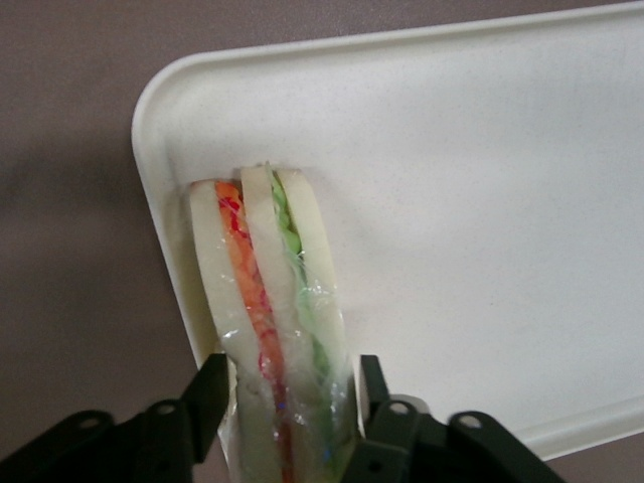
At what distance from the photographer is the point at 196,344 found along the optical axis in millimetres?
192

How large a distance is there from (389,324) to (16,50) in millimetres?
203

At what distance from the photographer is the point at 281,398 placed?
0.138 metres

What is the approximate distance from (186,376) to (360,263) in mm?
109

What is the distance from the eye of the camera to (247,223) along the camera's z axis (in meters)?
0.149

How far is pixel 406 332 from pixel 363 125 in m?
0.114

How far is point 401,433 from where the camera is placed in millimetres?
103

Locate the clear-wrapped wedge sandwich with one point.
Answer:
(270, 302)

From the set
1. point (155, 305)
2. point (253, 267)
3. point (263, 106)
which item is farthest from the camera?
point (155, 305)

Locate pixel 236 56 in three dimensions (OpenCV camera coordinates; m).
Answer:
(-0.035, -0.077, 0.157)

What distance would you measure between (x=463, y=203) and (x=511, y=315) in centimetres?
8.0

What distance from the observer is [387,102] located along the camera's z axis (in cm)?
17.7

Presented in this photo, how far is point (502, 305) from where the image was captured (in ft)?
0.740

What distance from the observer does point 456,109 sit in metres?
0.184

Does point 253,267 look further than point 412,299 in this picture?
No

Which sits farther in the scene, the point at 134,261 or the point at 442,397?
the point at 442,397

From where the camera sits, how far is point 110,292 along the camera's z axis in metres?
0.182

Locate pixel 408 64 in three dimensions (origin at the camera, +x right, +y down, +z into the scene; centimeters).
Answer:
(3.7, -8.1, 17.3)
